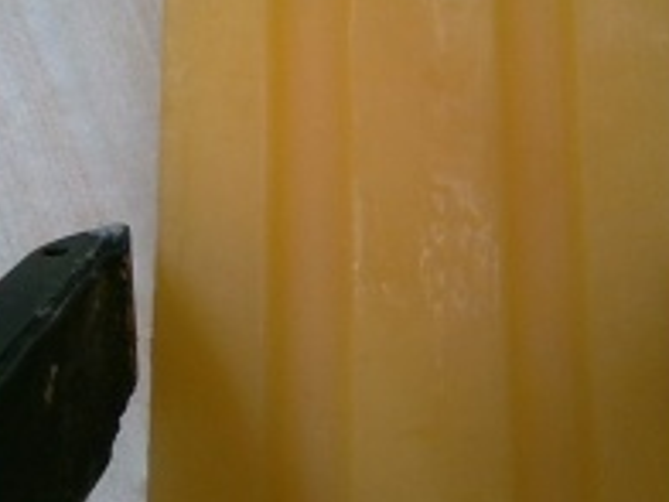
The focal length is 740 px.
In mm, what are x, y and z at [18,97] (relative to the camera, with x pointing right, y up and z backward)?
(-56, 27, -130)

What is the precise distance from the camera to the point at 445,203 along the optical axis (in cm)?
10.1

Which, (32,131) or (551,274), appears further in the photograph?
(32,131)

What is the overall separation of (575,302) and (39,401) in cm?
6.8

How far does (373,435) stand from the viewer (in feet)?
0.324

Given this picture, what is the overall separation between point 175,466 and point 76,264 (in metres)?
0.025

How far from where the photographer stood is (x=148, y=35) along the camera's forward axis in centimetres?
13.1

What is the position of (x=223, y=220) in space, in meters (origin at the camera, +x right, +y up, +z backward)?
(-0.014, 0.004, -0.093)

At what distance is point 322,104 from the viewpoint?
0.342ft

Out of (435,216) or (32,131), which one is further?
(32,131)

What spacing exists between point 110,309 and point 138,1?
0.069 meters

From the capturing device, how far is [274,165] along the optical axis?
4.08 inches

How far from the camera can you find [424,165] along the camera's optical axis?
4.01 inches

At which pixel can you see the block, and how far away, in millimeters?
[424, 192], 101 millimeters

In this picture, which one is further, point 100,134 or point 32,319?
point 100,134

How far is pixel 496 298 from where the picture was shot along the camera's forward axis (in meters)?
0.094

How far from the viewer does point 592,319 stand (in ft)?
0.321
